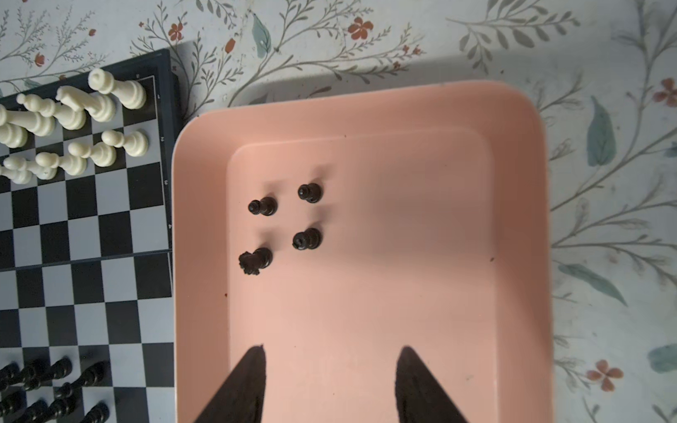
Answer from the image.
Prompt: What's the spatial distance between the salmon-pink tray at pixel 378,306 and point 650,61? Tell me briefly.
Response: It's about 0.188 metres.

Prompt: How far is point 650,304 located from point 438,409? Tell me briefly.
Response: Somewhere around 0.157 metres.

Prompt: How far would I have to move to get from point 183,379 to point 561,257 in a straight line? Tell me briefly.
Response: I get 0.219 metres.

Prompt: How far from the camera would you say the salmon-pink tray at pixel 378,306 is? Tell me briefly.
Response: The salmon-pink tray at pixel 378,306 sits about 0.171 metres away.

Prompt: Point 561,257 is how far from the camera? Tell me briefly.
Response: I'd say 0.155 metres.

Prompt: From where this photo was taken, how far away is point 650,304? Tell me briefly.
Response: Close to 0.147 metres.

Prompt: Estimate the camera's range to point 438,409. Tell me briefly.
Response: It's roughly 0.068 metres from the lens.

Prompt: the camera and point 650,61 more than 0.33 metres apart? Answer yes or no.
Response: No

